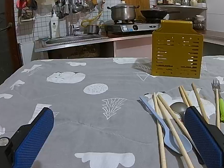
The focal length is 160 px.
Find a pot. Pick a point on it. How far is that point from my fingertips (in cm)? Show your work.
Where the fingertips would meet: at (117, 105), depth ≈ 13.1 cm
Pot: at (123, 12), depth ≈ 145.8 cm
Ahead = object depth − fingertip depth = 145.8 − 13.1 = 132.7 cm
Right of the fingertips ≈ 5.3 cm
Down from the fingertips ≈ -52.5 cm
Distance = √(ahead² + right² + down²) = √(132.7² + 5.3² + (-52.5)²) = 142.8 cm
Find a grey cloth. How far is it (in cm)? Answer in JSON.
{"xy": [92, 106], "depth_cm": 31.5}
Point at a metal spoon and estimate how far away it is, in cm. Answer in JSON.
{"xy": [177, 107], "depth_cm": 29.2}
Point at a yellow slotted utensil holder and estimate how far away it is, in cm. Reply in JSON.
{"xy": [177, 60], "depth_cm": 44.0}
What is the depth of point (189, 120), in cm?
9.5
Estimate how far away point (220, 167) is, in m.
0.051
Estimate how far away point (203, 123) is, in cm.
7.9
